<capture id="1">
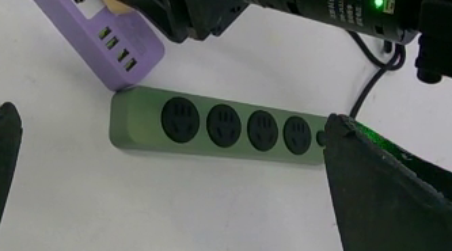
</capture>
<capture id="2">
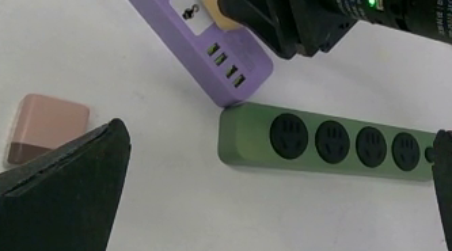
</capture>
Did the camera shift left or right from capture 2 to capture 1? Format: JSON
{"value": "right"}
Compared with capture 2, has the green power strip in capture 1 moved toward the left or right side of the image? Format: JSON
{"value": "left"}
